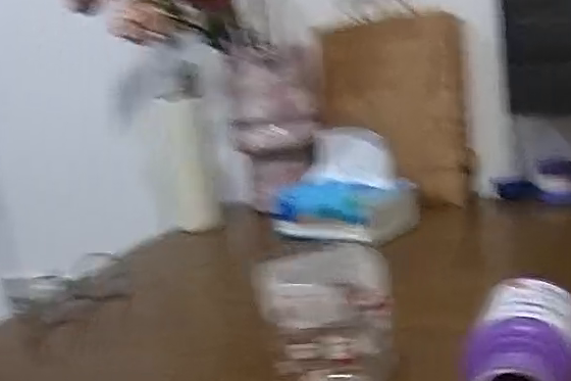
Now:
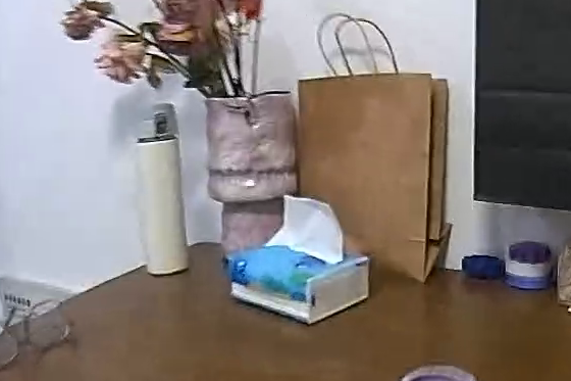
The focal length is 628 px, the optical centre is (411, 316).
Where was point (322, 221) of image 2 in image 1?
[367, 149]
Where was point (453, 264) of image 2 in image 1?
[482, 189]
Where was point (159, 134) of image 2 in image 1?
[185, 92]
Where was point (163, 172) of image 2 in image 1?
[188, 130]
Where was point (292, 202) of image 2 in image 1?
[329, 138]
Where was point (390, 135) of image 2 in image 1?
[413, 70]
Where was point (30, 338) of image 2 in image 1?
[82, 292]
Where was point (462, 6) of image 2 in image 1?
out of view
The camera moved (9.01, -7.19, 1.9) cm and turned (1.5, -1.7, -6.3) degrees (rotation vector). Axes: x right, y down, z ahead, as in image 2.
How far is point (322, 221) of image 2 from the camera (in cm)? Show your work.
Match in image 1: (367, 149)
Lens distortion: small
Corrected for the turn = (367, 149) rotated by (-1.5, 1.7, 6.3) degrees = (403, 164)
Shift in x = 403 - 322 = 81 px
Pixels from centre = 403 - 411 = -8 px
Depth = (focal length · move right - pixels from centre · move ahead) / shift = (628 · 9.01 - (-8) · 1.9) / 81 = (5658.28 - (-15.2)) / 81 = 5673.48 / 81 = 70.0 cm
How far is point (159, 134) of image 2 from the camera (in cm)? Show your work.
Match in image 1: (185, 92)
Lens distortion: too large to triangulate
Depth ≈ 77.1 cm
